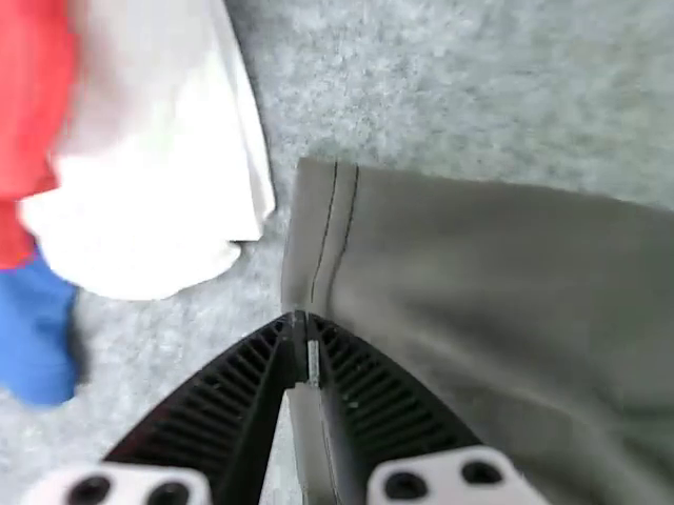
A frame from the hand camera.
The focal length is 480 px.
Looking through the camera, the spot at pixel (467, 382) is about 155 millimetres away.
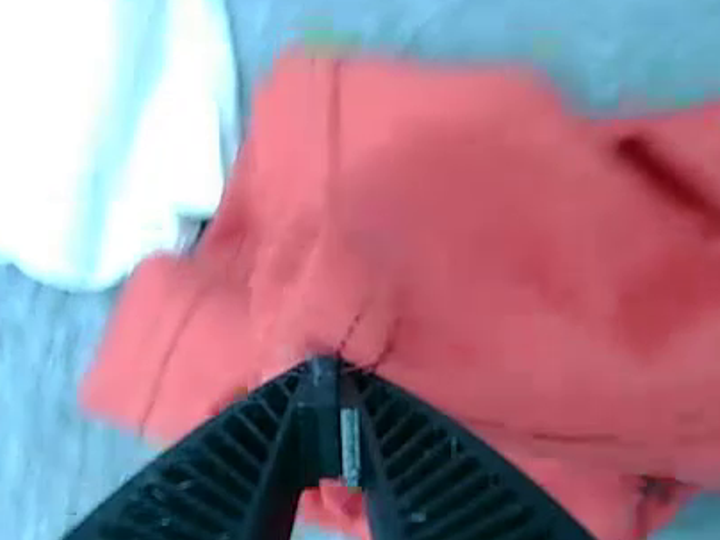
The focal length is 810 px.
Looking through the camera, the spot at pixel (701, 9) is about 224 millimetres away.
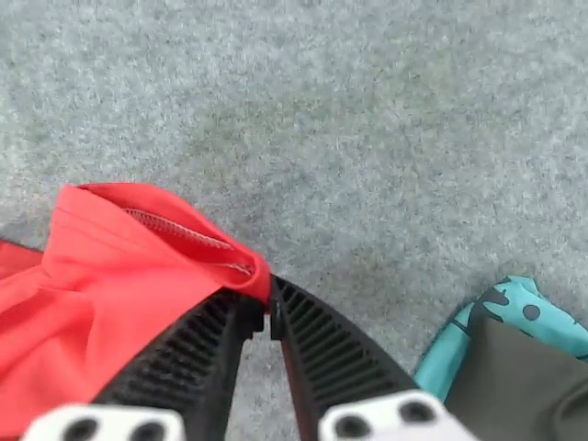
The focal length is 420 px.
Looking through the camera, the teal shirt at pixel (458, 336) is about 255 millimetres away.
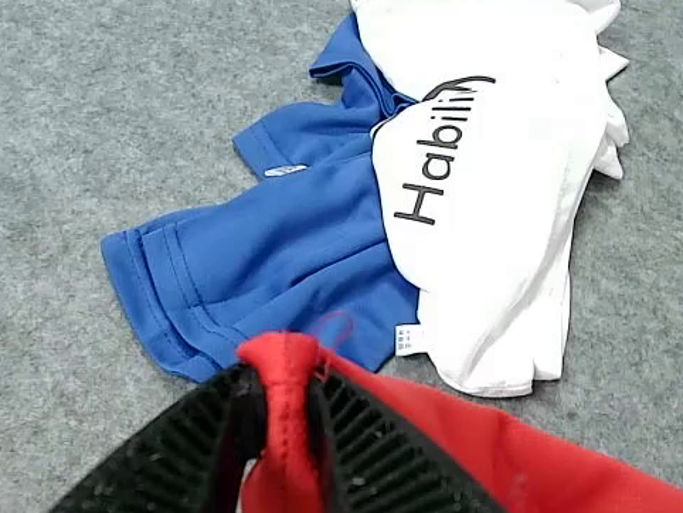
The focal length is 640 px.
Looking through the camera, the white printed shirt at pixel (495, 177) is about 295 millimetres away.
